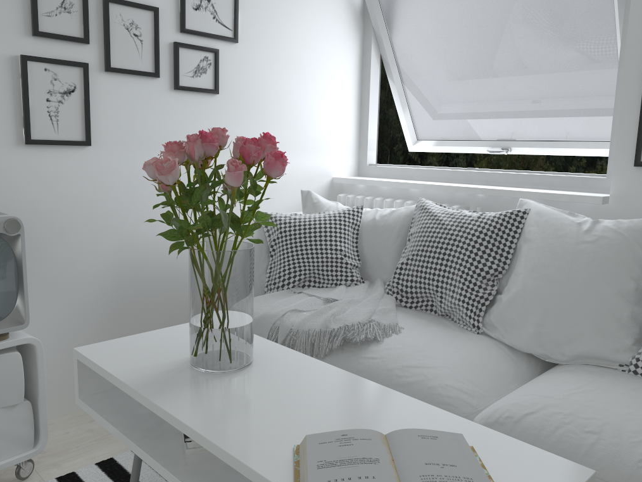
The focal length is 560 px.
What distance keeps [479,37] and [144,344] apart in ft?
7.10

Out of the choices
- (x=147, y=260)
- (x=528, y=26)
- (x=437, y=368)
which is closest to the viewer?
(x=437, y=368)

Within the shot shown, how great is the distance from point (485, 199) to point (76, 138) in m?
1.73

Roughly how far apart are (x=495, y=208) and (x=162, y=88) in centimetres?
153

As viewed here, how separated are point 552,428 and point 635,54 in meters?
1.47

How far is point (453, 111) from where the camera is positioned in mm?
3115

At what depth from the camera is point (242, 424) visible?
1.13 m

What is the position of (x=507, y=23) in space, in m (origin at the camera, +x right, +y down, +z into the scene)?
(0.87, -1.02, 2.63)

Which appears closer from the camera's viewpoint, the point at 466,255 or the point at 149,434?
the point at 149,434

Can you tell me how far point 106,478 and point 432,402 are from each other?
1.08 metres

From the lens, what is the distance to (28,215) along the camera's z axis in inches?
80.4

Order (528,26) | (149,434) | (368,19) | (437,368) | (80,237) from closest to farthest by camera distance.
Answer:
(149,434), (437,368), (80,237), (528,26), (368,19)

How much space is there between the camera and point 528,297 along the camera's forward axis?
1.84 meters

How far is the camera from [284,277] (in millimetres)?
2351

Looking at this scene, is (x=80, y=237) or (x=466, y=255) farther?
(x=80, y=237)

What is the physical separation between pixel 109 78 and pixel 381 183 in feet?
4.51

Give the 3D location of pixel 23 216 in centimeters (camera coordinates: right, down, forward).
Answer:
(-108, -9, 203)

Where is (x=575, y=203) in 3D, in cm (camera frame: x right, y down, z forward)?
(103, -15, 227)

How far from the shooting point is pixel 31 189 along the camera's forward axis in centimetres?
204

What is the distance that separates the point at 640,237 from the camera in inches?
68.6

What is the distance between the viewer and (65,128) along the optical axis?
208 cm

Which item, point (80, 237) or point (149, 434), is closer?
point (149, 434)

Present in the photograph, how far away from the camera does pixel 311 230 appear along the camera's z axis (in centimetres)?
238
